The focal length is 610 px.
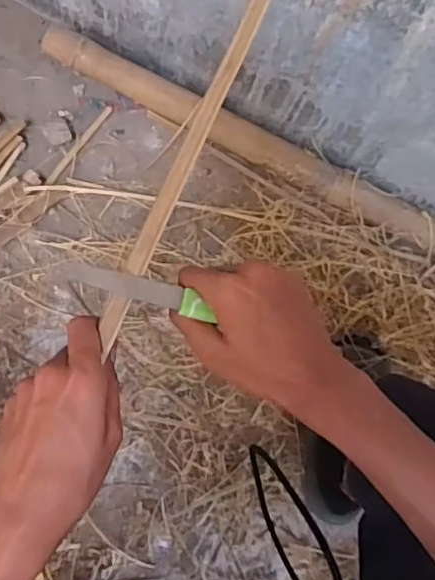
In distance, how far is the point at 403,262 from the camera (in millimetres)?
1152

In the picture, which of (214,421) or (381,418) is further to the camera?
(214,421)

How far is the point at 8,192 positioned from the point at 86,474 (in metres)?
0.75

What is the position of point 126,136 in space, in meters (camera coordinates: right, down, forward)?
(-0.179, -0.300, 1.154)

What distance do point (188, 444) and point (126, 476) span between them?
4.33 inches

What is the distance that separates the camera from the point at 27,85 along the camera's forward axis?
1.16m

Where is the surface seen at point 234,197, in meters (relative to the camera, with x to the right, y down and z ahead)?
(0.027, -0.177, 1.161)

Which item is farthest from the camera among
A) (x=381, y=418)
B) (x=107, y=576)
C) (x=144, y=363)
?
(x=144, y=363)

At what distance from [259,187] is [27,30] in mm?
587

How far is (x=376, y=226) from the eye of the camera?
1.15 metres

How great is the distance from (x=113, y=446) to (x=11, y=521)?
0.257 feet

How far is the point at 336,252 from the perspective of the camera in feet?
3.72

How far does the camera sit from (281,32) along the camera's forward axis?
97.3cm

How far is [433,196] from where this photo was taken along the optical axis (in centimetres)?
115.1

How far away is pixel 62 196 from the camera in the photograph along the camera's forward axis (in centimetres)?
107.4

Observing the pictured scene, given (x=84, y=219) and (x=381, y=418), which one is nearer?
(x=381, y=418)

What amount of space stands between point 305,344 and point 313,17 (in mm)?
652

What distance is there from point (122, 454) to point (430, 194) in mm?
702

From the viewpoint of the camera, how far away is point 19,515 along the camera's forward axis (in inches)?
14.39

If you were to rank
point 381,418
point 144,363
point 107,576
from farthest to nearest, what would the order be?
point 144,363 → point 107,576 → point 381,418

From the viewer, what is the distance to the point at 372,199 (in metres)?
1.14

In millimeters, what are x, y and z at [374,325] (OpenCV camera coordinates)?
(262, 56, 1122)
